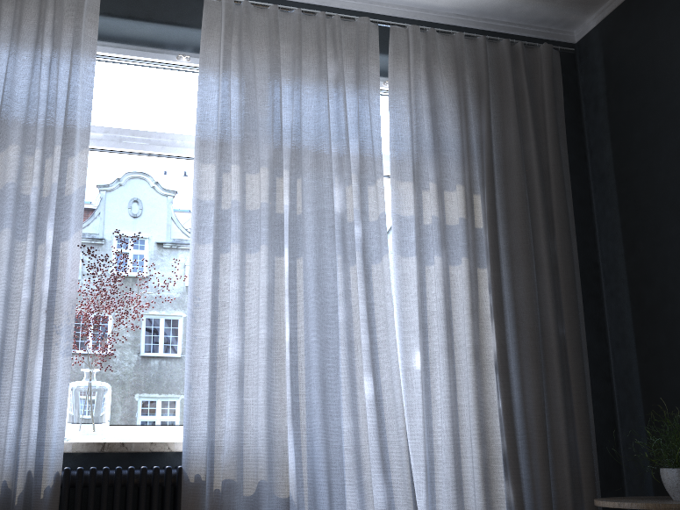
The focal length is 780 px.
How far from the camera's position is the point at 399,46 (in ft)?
12.2

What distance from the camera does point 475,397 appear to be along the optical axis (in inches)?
133

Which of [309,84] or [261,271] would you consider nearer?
[261,271]

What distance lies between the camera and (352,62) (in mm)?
3645

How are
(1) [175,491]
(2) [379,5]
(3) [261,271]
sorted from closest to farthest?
1. (1) [175,491]
2. (3) [261,271]
3. (2) [379,5]

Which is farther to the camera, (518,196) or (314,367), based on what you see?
(518,196)

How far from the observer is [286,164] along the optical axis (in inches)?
134

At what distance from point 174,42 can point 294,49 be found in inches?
25.2

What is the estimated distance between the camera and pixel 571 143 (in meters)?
4.10

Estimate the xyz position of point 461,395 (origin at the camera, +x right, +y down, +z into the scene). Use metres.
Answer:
(0.51, 0.59, 3.32)

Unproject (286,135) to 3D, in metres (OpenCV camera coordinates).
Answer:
(-0.24, -0.53, 3.44)

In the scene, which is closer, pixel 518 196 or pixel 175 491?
pixel 175 491

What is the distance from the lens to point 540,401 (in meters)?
3.42

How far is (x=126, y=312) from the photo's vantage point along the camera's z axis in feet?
11.2

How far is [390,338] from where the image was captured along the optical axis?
331 centimetres

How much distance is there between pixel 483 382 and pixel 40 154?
2071mm

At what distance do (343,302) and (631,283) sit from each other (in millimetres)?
1435

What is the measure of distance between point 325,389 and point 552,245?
1.34m

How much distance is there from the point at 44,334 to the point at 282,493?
1089mm

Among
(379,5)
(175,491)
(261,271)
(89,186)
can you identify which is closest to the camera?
(175,491)

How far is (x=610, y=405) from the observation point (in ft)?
12.4

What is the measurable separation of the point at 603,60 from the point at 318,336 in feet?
6.99

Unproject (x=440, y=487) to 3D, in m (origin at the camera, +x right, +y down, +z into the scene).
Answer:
(0.41, 0.94, 3.19)
